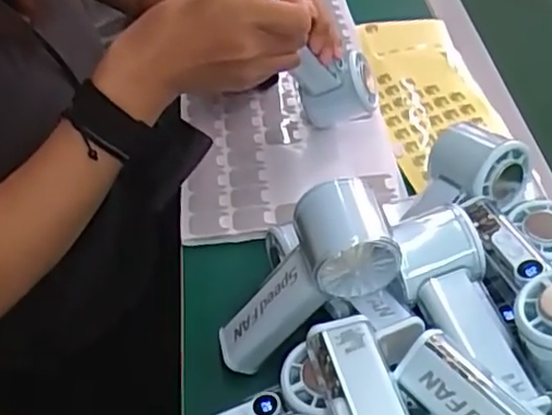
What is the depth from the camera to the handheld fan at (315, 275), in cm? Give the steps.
Opposite edges: (219, 334), (389, 222)
True size across the line of sight ≈ 13.4 cm
Size in the image = √((389 - 219)² + (334 - 222)²) = 204 px
Focal length ≈ 670 px
Distance = focal length × true size / size in the image = 670 × 13.4 / 204 = 44.0 cm
